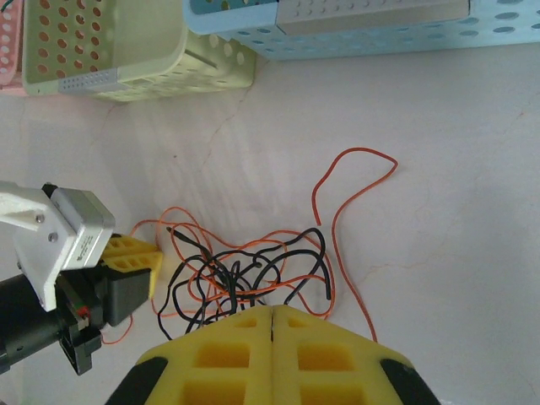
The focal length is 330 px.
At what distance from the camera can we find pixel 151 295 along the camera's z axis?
0.297m

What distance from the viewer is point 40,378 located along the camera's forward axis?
1.458 feet

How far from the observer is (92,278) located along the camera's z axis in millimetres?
246

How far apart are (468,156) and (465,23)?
69 mm

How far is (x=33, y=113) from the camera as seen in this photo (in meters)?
0.461

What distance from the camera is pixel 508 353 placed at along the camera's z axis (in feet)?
0.572

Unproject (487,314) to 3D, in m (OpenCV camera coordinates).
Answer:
(0.120, 0.061, 0.179)

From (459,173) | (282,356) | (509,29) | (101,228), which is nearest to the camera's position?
(282,356)

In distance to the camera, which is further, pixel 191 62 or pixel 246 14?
pixel 191 62

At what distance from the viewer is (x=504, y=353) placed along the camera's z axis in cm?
17.5

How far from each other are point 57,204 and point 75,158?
22.8 centimetres

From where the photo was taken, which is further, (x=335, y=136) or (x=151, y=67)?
(x=335, y=136)

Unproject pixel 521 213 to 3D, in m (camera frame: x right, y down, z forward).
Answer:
(0.133, 0.006, 0.172)

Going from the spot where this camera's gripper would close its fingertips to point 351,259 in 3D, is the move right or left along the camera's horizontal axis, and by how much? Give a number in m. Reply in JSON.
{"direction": "right", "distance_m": 0.054}

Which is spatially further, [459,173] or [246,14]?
[459,173]

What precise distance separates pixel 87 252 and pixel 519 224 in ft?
0.829

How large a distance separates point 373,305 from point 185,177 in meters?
0.191

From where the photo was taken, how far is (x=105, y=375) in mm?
365

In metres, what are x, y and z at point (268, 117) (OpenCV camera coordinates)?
(0.000, -0.065, 0.255)

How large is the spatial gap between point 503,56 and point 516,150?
0.052 meters

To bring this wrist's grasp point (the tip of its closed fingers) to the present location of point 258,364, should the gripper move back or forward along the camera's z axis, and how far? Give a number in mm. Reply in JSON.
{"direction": "back", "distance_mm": 32}

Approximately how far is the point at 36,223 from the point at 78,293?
5.9 cm

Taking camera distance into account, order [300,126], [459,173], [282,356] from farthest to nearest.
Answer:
[300,126] > [459,173] > [282,356]

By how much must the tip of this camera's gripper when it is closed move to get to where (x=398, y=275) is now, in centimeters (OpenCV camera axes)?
(7.9, 1.1, 11.0)

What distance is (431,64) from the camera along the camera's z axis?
0.195 meters

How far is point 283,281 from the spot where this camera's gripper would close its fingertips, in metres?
0.155

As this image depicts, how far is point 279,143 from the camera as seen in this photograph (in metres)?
0.250
